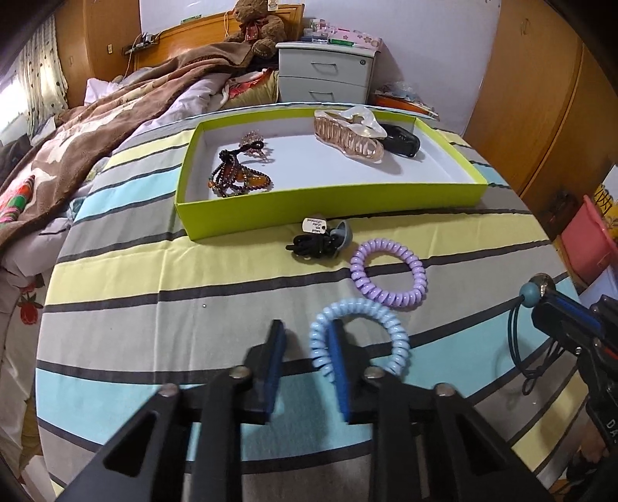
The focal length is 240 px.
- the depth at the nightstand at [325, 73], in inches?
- 29in
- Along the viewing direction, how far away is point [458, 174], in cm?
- 22cm
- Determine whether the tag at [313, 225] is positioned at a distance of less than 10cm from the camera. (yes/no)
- No
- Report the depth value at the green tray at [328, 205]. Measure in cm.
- 16cm
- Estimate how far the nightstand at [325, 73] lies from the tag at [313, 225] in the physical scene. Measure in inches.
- 38in
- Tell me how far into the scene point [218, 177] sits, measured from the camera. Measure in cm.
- 19cm
